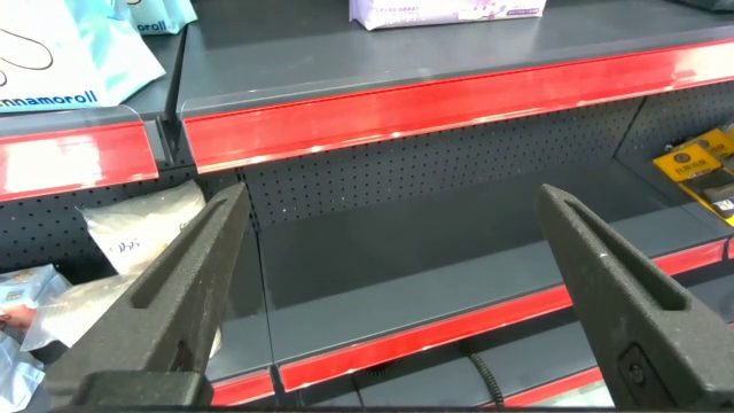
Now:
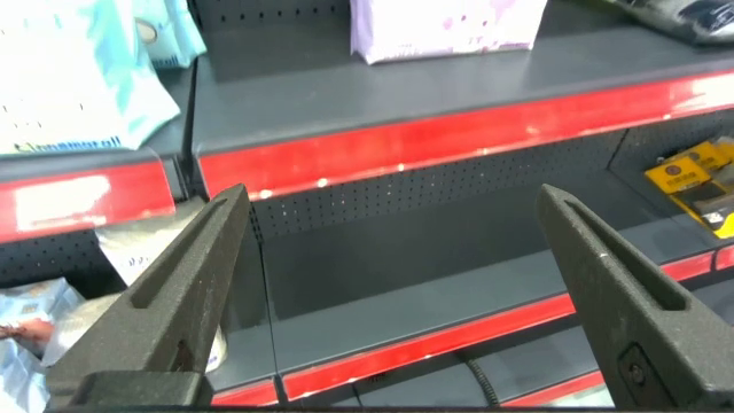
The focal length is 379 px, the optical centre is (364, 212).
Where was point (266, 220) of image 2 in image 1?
[263, 207]
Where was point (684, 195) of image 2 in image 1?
[693, 183]
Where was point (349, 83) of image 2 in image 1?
[347, 47]
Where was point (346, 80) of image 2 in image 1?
[344, 46]
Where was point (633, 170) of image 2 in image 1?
[641, 158]
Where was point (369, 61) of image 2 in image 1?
[369, 27]
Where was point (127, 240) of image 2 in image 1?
[117, 224]
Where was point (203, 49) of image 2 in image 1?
[194, 18]
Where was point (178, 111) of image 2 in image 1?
[163, 72]
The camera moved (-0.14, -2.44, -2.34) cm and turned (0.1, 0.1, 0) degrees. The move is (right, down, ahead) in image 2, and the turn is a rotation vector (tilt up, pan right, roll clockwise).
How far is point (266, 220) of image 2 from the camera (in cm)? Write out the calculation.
Match in image 1: (263, 207)
Lens distortion: small
Corrected for the turn = (263, 207) rotated by (-0.1, -0.1, 0) degrees = (262, 208)
Parallax in y = 208 - 220 = -12 px
Pixels from centre = 208 - 212 = -4 px
Depth = (focal length * move down - pixels from centre * move ahead) / parallax = (379 * (-2.44) - (-4) * (-2.34)) / (-12) = (-924.76 - 9.36) / (-12) = -934.12 / (-12) = 77.8 cm
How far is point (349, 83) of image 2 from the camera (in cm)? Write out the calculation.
Match in image 1: (347, 47)
Lens distortion: small
Corrected for the turn = (347, 47) rotated by (-0.1, -0.1, 0) degrees = (346, 48)
Parallax in y = 48 - 83 = -35 px
Pixels from centre = 48 - 212 = -164 px
Depth = (focal length * move down - pixels from centre * move ahead) / parallax = (379 * (-2.44) - (-164) * (-2.34)) / (-35) = (-924.76 - 383.76) / (-35) = -1308.52 / (-35) = 37.4 cm
